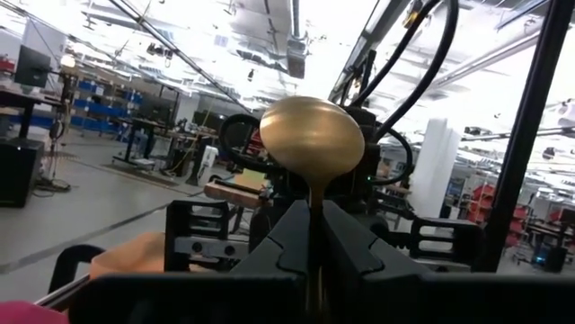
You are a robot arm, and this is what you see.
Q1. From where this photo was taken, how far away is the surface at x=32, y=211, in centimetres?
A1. 285.1

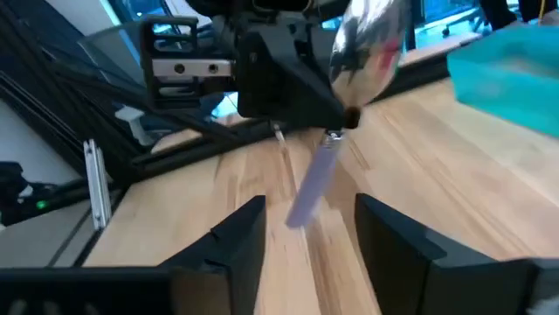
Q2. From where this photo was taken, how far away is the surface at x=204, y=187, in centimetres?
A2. 45.6

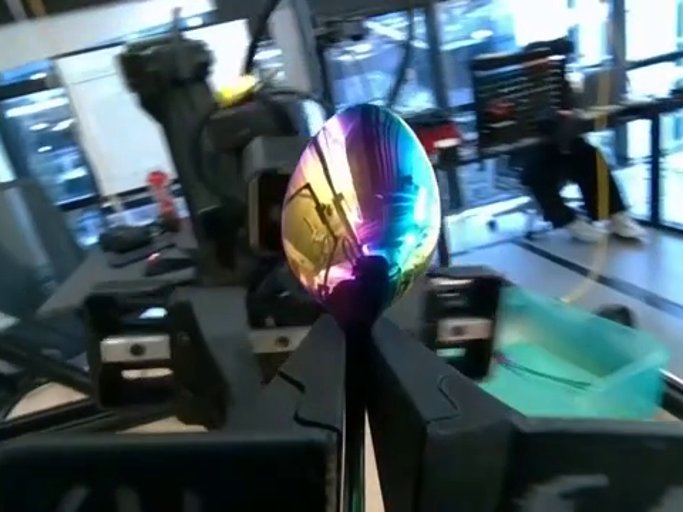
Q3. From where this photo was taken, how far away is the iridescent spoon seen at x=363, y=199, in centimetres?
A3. 9.2

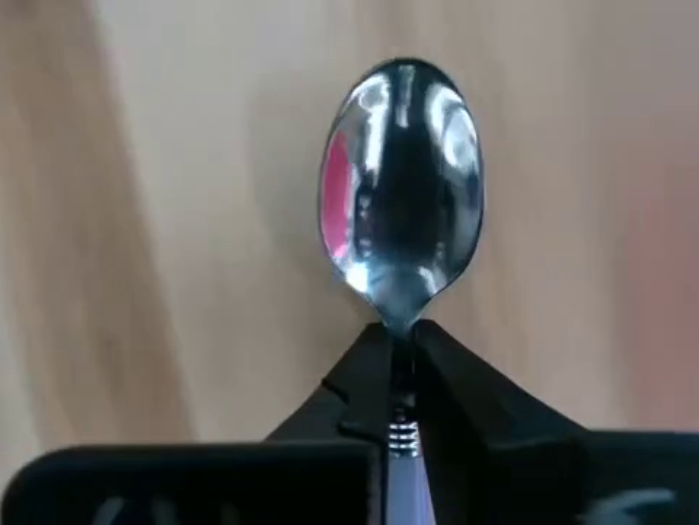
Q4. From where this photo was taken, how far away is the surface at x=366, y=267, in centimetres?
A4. 9.9

